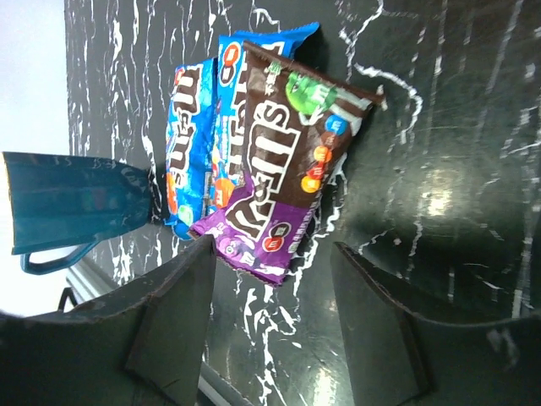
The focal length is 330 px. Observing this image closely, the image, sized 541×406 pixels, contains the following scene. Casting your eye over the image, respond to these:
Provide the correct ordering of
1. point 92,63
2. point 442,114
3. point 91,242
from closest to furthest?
point 442,114 < point 91,242 < point 92,63

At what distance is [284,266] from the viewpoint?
0.599ft

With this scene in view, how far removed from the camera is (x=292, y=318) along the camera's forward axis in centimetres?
19.3

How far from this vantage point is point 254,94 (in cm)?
14.9

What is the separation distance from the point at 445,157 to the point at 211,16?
7.50 inches

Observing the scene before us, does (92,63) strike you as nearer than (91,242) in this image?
No

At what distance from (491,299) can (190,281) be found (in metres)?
0.11

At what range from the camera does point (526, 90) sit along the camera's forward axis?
0.11 metres

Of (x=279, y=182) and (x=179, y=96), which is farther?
(x=179, y=96)

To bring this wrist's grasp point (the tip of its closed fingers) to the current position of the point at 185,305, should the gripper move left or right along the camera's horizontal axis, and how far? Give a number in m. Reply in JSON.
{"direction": "left", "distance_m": 0.025}

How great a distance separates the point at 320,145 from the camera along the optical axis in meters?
0.14

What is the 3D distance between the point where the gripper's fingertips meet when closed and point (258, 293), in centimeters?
7.4

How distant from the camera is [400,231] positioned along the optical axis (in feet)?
0.46

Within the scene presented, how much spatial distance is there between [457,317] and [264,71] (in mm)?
121

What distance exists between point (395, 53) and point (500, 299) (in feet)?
0.34

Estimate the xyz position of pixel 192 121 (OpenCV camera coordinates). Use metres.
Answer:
(-0.053, -0.055, 0.215)

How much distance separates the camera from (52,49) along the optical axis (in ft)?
1.78

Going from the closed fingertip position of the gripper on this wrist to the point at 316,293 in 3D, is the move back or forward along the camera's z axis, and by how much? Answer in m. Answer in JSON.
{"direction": "forward", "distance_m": 0.029}

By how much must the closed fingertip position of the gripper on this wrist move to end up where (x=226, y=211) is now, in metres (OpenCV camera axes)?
(-0.024, -0.017, 0.026)

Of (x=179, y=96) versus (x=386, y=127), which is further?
(x=179, y=96)

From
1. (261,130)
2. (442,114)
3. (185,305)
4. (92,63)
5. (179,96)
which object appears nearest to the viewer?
(185,305)

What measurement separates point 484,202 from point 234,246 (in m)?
0.12

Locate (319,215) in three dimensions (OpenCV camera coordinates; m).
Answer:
(0.024, 0.004, 0.173)

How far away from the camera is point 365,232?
0.15 metres

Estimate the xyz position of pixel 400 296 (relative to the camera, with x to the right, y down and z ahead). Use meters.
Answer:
(0.032, 0.023, 0.084)

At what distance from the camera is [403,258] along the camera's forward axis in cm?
14.1

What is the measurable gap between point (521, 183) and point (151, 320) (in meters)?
0.12
